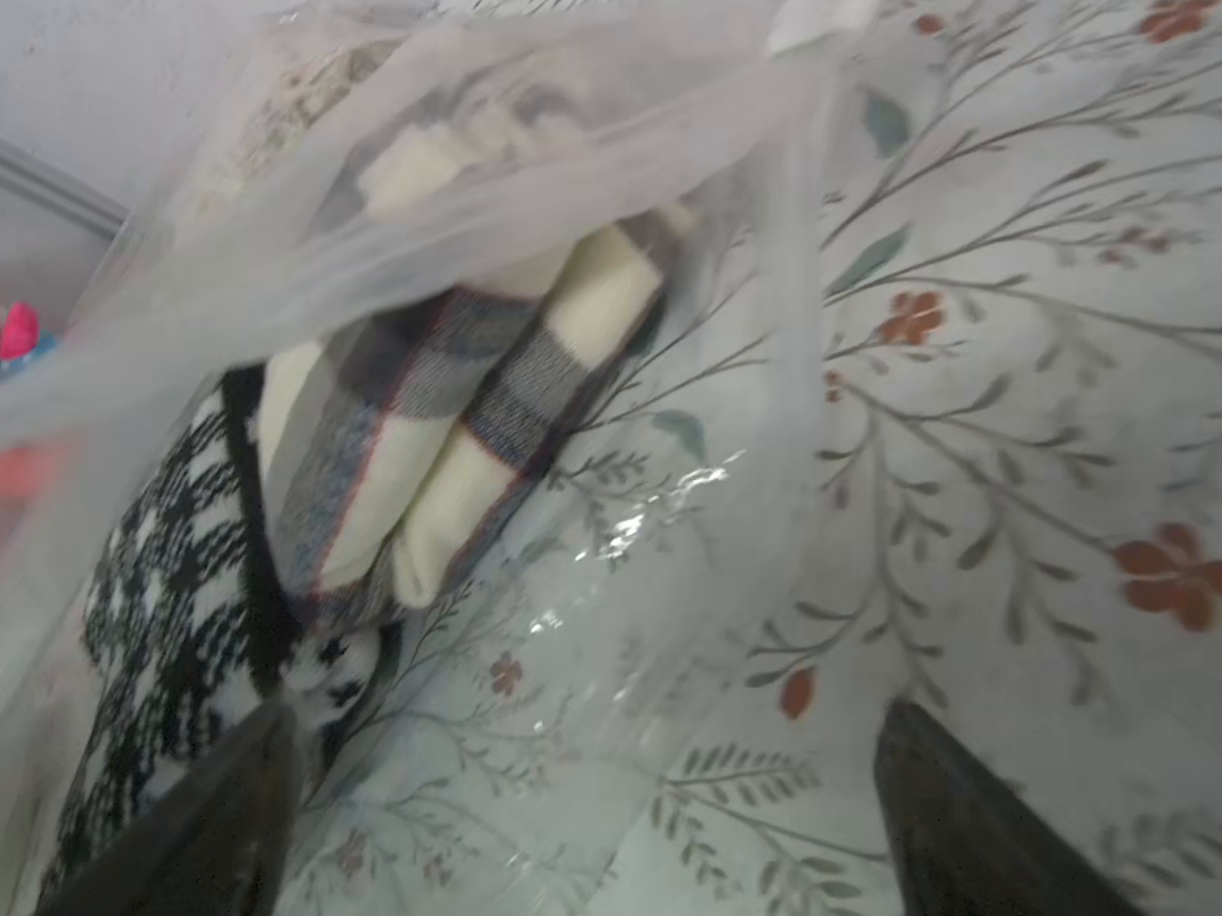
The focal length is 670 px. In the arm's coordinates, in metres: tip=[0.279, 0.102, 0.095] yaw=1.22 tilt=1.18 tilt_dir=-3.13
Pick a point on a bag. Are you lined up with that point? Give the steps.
Bag: at (660, 469)
Where the gripper would land, going straight down: (842, 782)
Gap right in the picture ≈ -0.043 m
Gap up in the picture ≈ 0.081 m
Picture right, in the arm's axes = (cos(yaw), sin(yaw)) = (cos(1.22), sin(1.22)) = (0.344, 0.939)
Picture up, in the arm's axes = (-sin(yaw), cos(yaw)) = (-0.939, 0.344)
Move = gap right × picture right + gap up × picture up = -0.043 × (0.344, 0.939) + 0.081 × (-0.939, 0.344) = (-0.091, -0.013) m
Target = tip + move = (0.279, 0.102) + (-0.091, -0.013) = (0.188, 0.089) m
Length of the move = √((-0.091)² + (-0.013)²) = 0.092 m
Lined up (within 0.02 m)? 0.092 ≥ 0.02, so no
